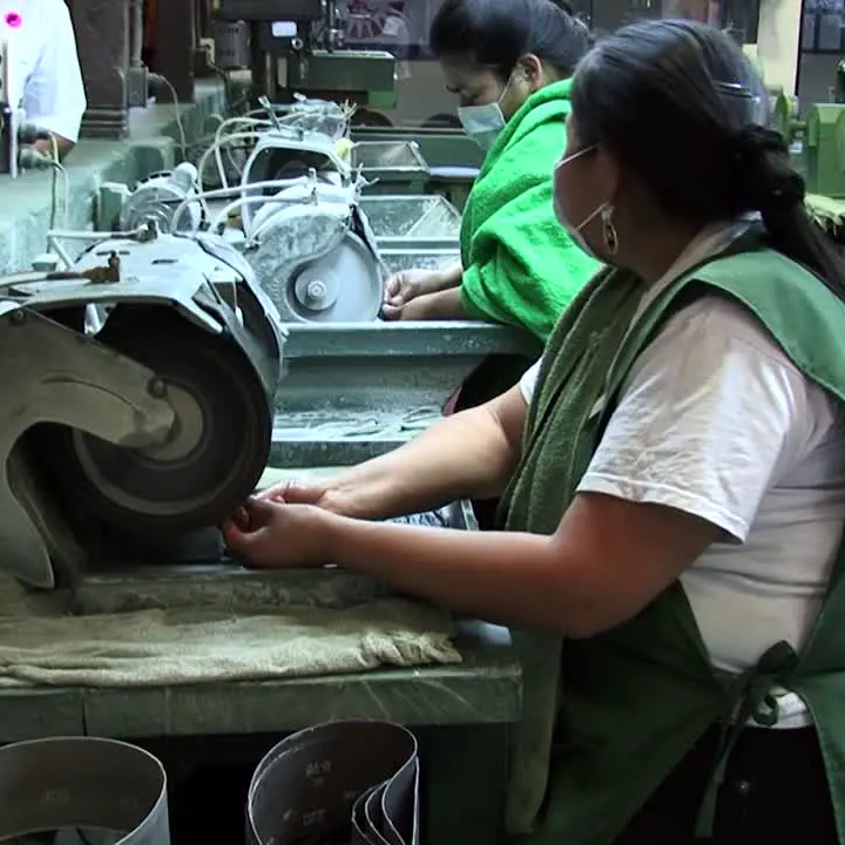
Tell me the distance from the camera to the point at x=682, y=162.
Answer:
2.44 meters
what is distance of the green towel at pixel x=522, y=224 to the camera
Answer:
3.53 meters
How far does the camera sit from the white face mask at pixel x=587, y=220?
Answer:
2.53 meters
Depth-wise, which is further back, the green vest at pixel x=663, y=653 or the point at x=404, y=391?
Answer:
The point at x=404, y=391
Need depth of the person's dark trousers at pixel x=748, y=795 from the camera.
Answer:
2.49 meters
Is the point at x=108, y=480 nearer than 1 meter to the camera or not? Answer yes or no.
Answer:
No
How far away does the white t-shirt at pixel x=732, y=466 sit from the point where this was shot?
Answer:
2.30 meters
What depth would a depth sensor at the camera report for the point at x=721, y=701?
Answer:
2.45 meters
